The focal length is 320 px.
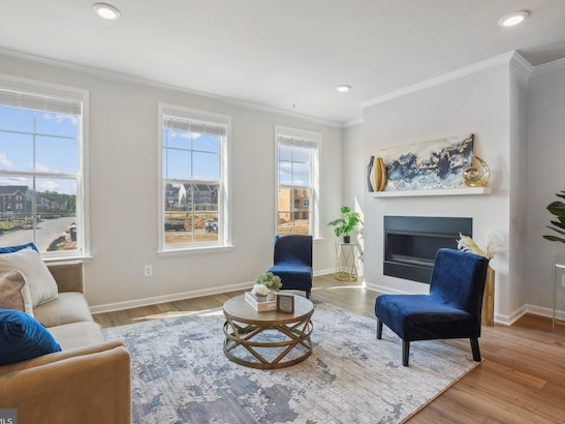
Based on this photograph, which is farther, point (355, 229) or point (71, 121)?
point (355, 229)

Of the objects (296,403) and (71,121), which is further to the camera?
(71,121)

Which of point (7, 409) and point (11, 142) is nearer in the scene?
point (7, 409)

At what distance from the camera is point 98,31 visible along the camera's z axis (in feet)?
8.86

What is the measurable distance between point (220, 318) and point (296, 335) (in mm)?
1169

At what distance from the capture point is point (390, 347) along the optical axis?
2.68 metres

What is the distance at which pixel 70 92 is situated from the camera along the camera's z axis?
332 centimetres

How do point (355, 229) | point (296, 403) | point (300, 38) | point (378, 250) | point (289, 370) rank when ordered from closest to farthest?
point (296, 403)
point (289, 370)
point (300, 38)
point (378, 250)
point (355, 229)

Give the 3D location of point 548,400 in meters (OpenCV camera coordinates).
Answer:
(1.66, 1.17, 2.01)

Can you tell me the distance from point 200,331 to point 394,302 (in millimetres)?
1776

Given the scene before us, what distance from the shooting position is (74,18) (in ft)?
8.23

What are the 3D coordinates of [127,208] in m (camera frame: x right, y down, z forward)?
(-1.82, -0.04, 3.67)

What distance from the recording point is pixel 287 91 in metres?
4.15

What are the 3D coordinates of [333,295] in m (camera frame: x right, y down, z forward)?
(0.67, 1.11, 4.24)

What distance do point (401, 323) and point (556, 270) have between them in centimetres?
222

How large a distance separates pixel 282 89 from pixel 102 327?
3.38 meters

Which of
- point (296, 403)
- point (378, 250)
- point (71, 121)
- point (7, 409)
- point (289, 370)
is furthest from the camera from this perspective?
point (378, 250)

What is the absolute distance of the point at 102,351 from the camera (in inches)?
47.1

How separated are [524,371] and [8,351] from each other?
3062 mm

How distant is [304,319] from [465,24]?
2.74 meters

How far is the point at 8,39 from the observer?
2811 millimetres

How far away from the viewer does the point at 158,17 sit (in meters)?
2.51

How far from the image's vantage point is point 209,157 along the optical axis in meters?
4.33
